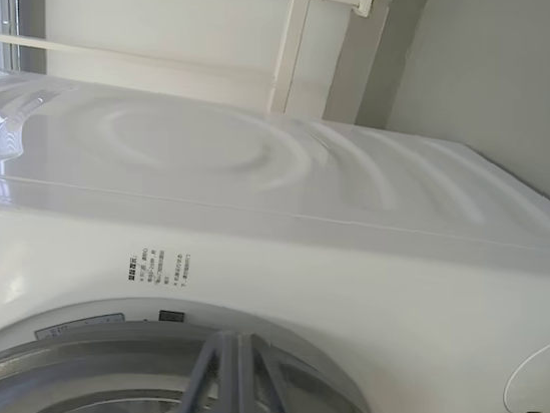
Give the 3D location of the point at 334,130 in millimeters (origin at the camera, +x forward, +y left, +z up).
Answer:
(646, -73, 94)

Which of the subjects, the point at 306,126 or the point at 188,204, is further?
the point at 306,126

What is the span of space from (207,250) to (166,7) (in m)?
0.785

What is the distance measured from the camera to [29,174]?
364 mm

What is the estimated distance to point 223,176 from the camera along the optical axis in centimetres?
43.5

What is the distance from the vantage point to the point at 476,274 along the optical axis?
1.273 ft

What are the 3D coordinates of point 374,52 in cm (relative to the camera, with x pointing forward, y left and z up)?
(96.3, -18.0, 28.1)

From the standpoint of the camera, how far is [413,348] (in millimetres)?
414

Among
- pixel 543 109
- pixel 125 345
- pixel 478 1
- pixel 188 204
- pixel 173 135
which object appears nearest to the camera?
pixel 125 345

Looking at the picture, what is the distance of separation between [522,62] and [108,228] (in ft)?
1.929

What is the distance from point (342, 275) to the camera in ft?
1.218

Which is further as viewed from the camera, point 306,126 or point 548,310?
point 306,126

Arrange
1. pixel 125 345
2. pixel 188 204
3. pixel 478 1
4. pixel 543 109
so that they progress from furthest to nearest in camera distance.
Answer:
pixel 478 1, pixel 543 109, pixel 188 204, pixel 125 345

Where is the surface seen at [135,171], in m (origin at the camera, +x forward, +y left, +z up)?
(0.404, 0.116, 0.029)

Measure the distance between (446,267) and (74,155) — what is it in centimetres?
31.5

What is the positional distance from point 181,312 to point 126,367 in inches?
2.32

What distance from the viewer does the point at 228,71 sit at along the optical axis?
105.4cm

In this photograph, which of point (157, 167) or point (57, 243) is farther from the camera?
point (157, 167)

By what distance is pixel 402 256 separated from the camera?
1.232 ft

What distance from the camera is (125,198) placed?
1.181 feet

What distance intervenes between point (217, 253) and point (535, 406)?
0.347 m

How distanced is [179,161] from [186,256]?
125mm

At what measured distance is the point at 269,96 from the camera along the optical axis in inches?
42.55
